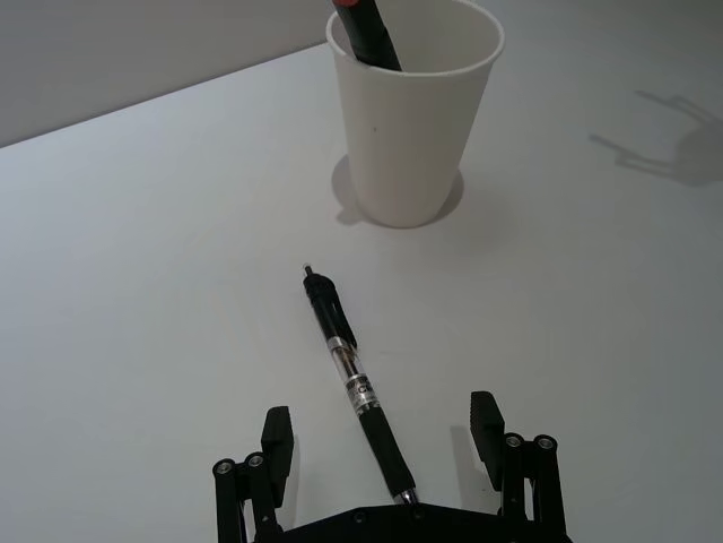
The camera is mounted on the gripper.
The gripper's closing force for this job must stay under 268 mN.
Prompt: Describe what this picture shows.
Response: A black and clear pen lies on a white surface between the open jaws of a black gripper, with a white cup holding a dark object with a reddish end standing behind it.

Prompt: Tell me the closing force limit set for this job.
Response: The closing force must stay under 268 mN.

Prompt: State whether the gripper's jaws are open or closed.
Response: The gripper's jaws are open, with a wide gap between them.

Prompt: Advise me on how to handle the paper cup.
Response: Grip it gently by the sides and keep it upright so that it isn't crushed or tipped over.

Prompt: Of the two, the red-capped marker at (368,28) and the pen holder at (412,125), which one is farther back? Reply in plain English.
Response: The pen holder, I'd say.

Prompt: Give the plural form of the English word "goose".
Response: The plural of "goose" is "geese".

